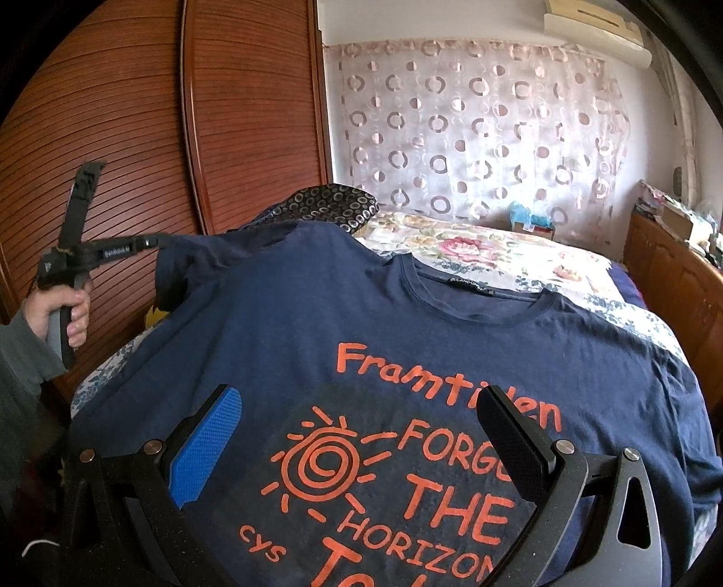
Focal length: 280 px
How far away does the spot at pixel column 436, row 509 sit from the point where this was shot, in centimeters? 14.8
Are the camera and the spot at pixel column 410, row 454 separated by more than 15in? no
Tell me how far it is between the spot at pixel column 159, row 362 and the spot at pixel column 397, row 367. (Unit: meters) 0.259
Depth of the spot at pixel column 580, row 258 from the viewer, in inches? 40.5
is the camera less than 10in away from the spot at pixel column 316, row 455 yes
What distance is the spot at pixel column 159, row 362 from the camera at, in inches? 10.1
